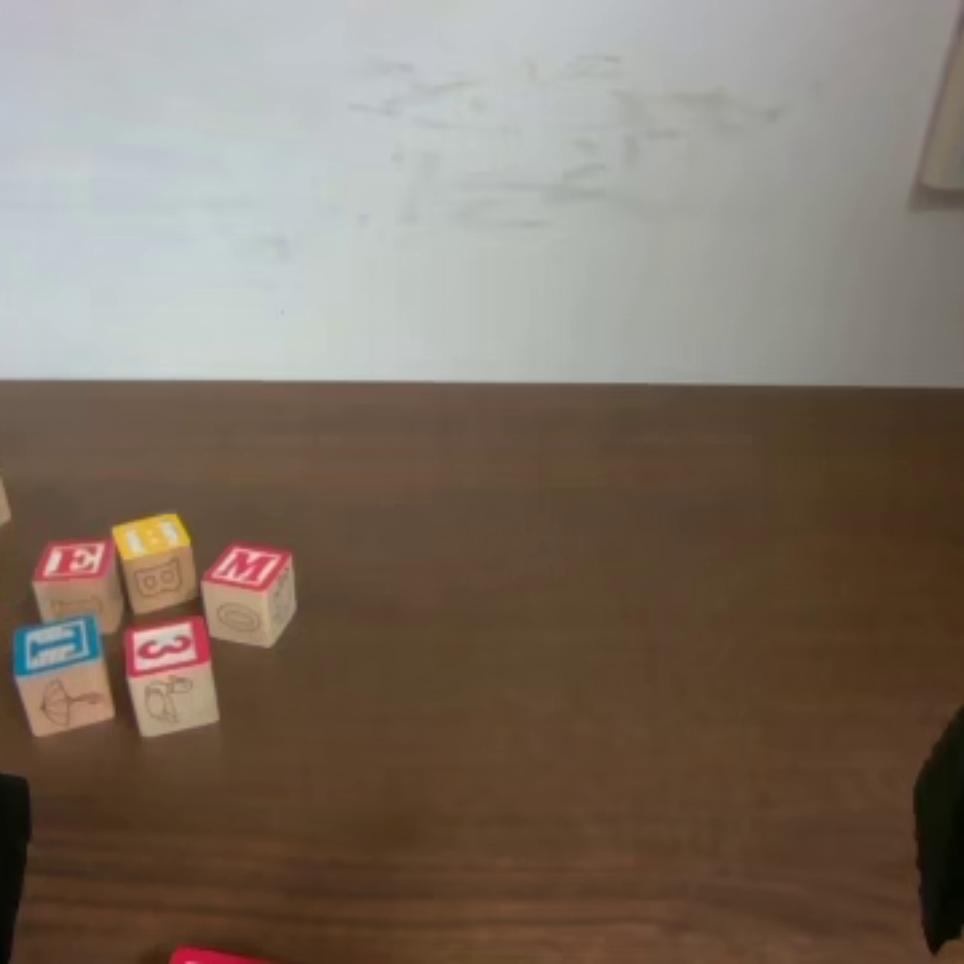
Operator: With x increasing toward the image's left edge, which of the wooden cube located at (62, 684) or the wooden block located at (253, 577) has the larger x?
Robot: the wooden cube
Operator: Looking from the camera, should the label 'the wooden cube located at (62, 684) is on the right of the wooden block located at (253, 577)' be rejected?
Robot: yes
